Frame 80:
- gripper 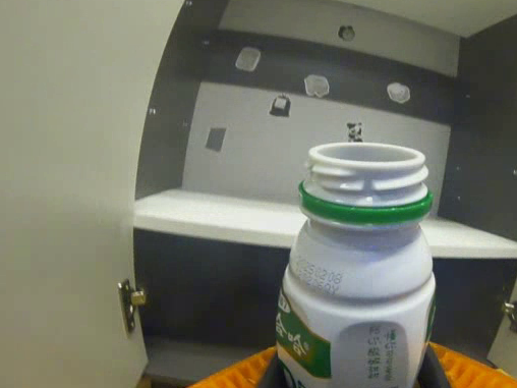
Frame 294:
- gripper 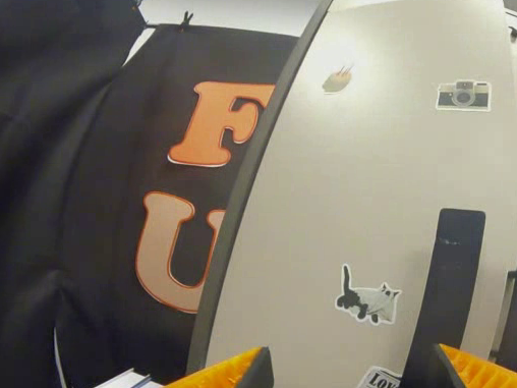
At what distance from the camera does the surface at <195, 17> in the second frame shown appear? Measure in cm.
114.9

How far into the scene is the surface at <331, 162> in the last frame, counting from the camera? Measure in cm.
30.5

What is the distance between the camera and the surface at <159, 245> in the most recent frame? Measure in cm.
78.4

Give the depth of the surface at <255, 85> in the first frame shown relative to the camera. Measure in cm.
55.4

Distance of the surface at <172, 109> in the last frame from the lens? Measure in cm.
90.9

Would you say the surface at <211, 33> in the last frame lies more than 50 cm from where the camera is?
Yes

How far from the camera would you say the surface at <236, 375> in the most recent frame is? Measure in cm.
12.0

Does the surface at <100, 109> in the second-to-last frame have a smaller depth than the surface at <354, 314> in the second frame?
Yes

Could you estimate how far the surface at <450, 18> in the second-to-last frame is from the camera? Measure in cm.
45.7

